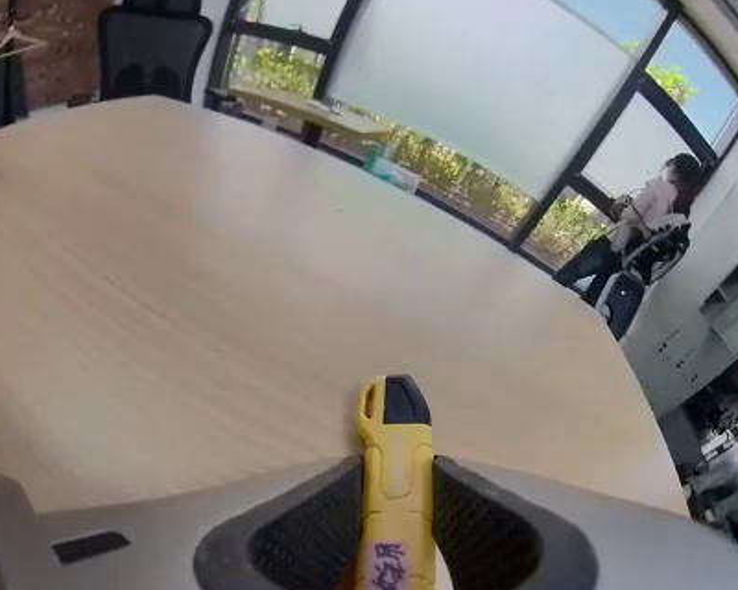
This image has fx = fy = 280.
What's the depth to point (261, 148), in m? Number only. 0.370
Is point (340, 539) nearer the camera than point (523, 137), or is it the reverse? point (340, 539)
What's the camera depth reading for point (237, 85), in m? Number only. 1.010
